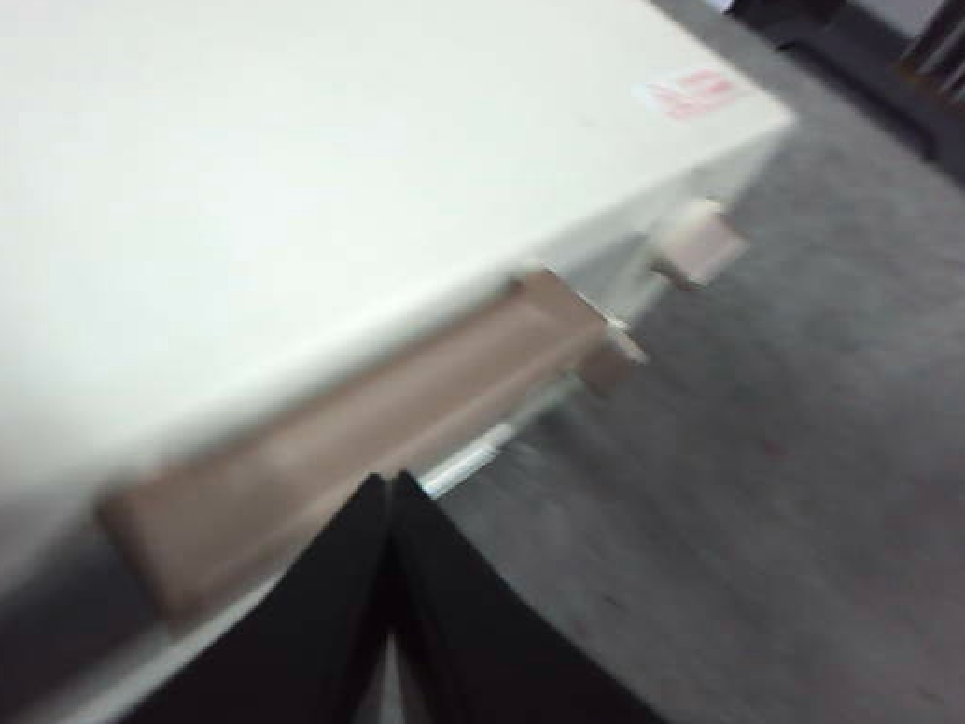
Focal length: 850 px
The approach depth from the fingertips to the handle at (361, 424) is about six centimetres.
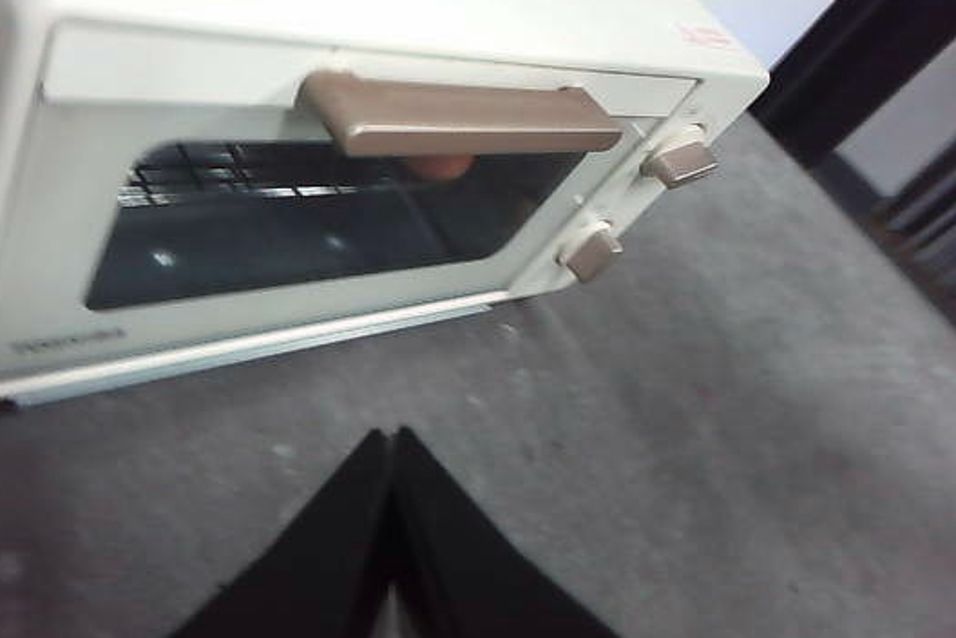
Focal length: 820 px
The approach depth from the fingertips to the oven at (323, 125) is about fourteen centimetres.
